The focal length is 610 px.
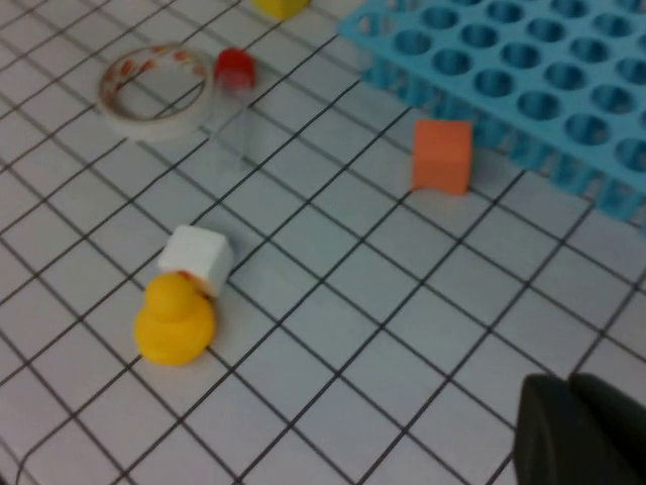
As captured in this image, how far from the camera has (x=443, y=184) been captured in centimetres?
41.9

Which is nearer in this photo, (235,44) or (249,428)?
(249,428)

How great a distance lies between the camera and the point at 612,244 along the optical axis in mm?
382

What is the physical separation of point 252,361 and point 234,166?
16.3 cm

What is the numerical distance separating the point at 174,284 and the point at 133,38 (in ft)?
0.970

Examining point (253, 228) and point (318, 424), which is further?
point (253, 228)

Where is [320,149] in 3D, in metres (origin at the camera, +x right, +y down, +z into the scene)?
(0.004, -0.076, 0.461)

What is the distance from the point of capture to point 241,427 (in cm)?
34.2

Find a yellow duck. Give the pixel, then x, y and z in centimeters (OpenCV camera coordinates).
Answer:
(176, 321), at (-8.1, 4.2, 35.6)

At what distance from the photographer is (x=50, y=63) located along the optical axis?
54.1 cm

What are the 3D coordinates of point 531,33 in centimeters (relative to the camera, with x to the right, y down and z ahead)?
(16.0, -15.9, 45.4)

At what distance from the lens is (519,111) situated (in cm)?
40.3

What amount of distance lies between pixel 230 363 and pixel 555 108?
0.272 metres

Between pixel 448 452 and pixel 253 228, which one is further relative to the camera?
pixel 253 228

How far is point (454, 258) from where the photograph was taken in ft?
1.278

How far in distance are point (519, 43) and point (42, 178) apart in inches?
14.43

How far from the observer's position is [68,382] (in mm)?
371

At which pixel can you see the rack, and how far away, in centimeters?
[510,62], 44.7 centimeters

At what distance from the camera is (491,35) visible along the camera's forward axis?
1.498 ft
